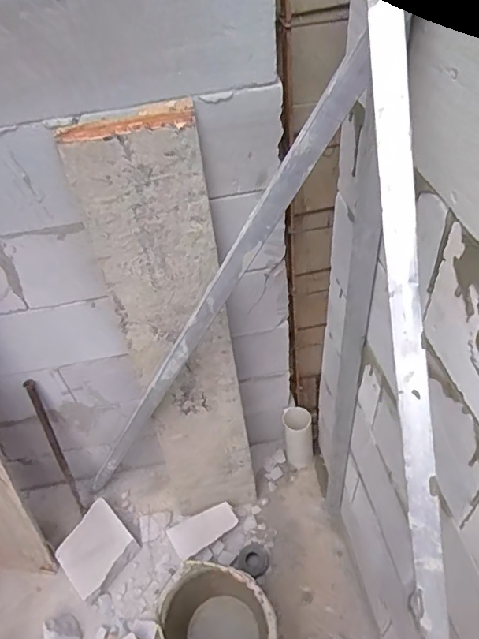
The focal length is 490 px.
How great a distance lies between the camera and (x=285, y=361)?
134.4cm

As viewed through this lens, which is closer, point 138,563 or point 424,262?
point 424,262

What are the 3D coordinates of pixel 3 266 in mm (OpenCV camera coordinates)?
(-474, -107, 979)

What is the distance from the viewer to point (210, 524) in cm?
141.8

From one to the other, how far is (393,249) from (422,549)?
344mm

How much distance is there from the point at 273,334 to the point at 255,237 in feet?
1.753

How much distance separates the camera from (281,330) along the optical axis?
4.094 ft

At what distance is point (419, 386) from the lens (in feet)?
1.740

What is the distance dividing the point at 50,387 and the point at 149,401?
0.321 meters

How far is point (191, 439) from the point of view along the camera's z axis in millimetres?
1317

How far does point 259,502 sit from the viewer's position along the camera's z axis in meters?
1.506

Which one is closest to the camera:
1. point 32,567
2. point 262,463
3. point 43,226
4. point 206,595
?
point 43,226

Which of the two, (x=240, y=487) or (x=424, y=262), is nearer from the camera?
(x=424, y=262)

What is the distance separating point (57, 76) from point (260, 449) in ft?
3.986

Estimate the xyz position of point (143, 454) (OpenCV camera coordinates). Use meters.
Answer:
(-0.312, 0.440, 1.587)

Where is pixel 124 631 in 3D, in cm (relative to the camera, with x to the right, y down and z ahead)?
(-30.8, 83.2, 130.1)

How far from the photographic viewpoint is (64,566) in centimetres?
138.9

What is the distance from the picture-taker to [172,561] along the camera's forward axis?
142.4 centimetres

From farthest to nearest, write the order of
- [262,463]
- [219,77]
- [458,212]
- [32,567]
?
[262,463]
[32,567]
[219,77]
[458,212]

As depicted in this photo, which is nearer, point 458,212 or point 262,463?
point 458,212

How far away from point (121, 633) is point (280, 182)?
4.098 ft

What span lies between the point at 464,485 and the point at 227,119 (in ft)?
2.249

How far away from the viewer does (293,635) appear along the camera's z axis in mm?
1300
